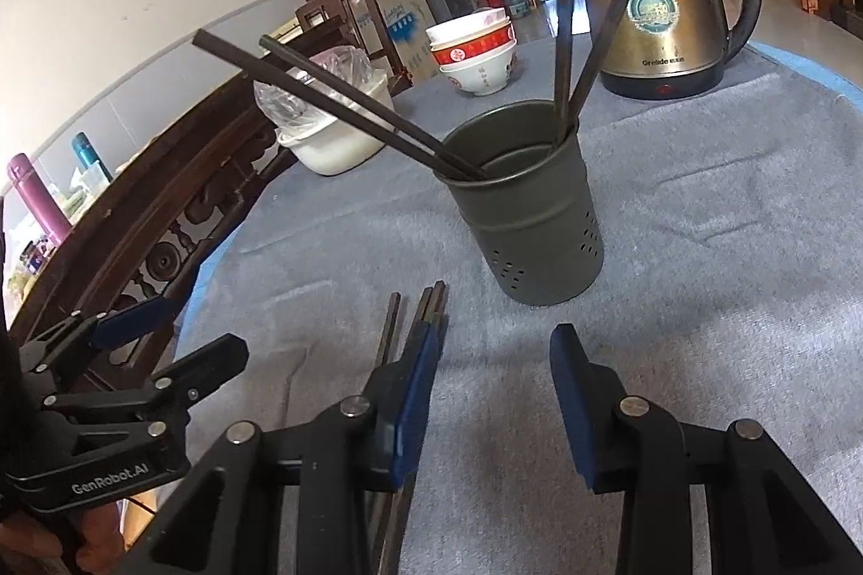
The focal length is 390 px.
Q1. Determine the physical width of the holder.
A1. 2.7 inches.

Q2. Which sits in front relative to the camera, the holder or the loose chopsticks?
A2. The holder.

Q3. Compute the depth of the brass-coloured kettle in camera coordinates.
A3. 12.1 inches.

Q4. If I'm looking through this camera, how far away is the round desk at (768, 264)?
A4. 7.7 inches.

